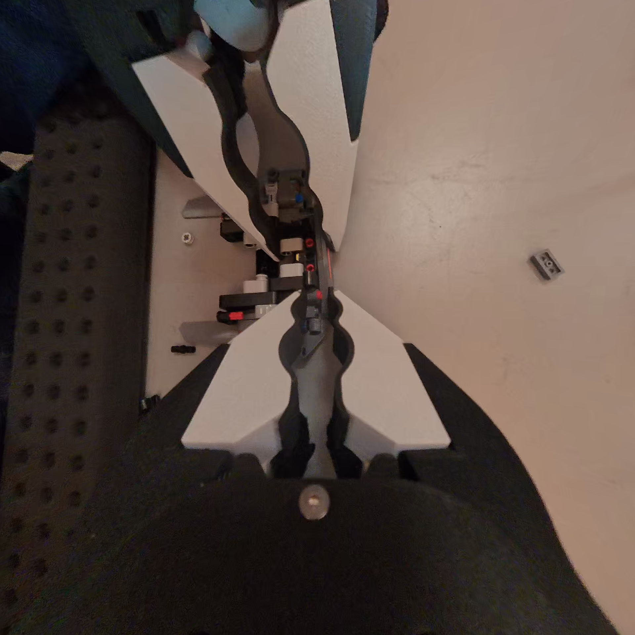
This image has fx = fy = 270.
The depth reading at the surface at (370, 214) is 172 mm.
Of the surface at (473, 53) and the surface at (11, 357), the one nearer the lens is the surface at (473, 53).
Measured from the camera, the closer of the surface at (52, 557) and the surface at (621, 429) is the surface at (621, 429).
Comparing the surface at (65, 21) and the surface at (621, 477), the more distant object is the surface at (65, 21).
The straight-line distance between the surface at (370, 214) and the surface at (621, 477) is 193 mm.
